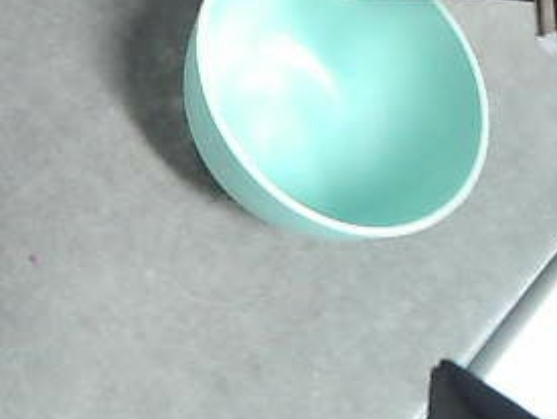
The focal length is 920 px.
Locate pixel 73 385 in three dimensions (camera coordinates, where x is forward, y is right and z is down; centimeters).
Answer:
(32.4, -7.3, 6.3)

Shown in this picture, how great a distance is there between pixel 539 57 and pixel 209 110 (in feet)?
0.70

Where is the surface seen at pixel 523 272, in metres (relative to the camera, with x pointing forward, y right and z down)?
(0.424, 0.107, 0.027)

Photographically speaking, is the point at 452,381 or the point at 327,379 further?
the point at 327,379

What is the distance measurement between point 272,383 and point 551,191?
17.2 centimetres

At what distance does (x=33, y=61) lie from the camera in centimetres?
34.9

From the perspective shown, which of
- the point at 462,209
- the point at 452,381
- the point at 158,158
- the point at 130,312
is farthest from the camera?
the point at 462,209

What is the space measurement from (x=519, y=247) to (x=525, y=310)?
2.8 centimetres

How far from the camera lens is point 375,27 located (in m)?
0.39

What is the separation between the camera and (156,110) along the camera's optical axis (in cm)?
36.8

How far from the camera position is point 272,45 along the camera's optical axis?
1.316 feet

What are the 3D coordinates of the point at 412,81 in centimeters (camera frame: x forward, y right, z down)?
(38.7, 5.5, -5.3)

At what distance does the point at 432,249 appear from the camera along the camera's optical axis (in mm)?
408

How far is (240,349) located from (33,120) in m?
0.12

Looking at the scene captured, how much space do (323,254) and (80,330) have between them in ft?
0.35

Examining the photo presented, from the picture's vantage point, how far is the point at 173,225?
1.172ft

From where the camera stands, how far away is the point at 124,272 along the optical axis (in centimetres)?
34.3

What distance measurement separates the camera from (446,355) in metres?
0.40

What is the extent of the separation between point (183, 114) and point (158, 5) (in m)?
0.05

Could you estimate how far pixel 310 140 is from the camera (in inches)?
15.58

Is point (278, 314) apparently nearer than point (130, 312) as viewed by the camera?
No

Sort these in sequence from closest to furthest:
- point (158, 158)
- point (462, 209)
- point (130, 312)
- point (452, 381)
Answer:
point (452, 381)
point (130, 312)
point (158, 158)
point (462, 209)

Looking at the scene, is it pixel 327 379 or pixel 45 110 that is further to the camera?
pixel 327 379
